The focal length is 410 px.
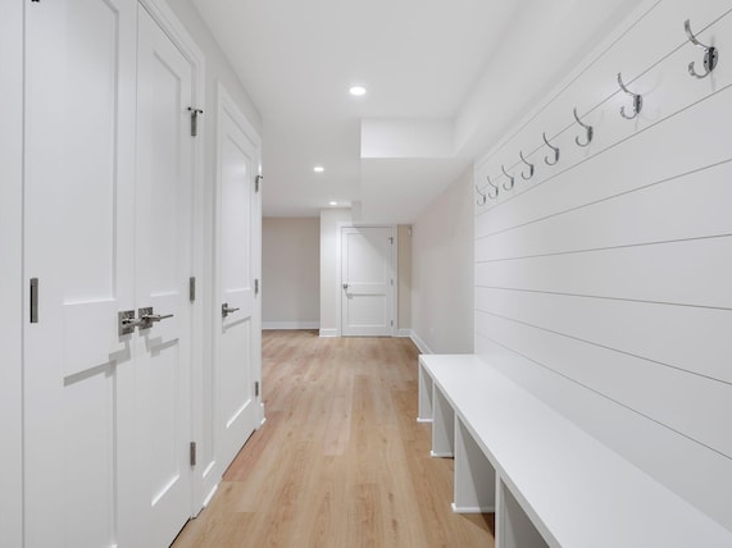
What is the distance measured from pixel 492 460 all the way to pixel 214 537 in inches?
48.1

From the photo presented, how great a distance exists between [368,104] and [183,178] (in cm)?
156

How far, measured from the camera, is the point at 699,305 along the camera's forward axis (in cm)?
102

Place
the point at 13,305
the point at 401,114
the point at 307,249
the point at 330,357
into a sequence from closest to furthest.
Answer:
the point at 13,305 → the point at 401,114 → the point at 330,357 → the point at 307,249

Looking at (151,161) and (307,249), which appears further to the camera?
(307,249)

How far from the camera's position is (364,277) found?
24.1ft

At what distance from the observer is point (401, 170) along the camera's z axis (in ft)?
11.4

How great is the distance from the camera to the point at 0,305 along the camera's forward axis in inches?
33.5

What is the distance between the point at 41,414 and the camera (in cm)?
97

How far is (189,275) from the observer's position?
1796 mm

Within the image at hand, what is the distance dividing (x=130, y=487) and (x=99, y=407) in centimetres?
34

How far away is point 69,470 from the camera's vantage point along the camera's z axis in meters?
1.09

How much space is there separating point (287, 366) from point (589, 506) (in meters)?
4.23

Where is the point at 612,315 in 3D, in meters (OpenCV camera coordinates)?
(0.83, 0.14, 1.37)

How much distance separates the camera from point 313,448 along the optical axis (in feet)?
8.58

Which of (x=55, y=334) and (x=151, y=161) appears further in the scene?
(x=151, y=161)

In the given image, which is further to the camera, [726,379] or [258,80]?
[258,80]

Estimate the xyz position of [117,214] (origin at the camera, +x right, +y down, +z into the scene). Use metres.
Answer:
(-0.78, -0.19, 1.28)

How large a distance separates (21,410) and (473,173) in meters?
3.00

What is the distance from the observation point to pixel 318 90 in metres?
2.64

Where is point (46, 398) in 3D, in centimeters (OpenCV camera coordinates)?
(-77, 30, 99)

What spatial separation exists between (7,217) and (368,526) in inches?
68.3

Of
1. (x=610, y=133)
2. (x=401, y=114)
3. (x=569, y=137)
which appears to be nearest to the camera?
(x=610, y=133)
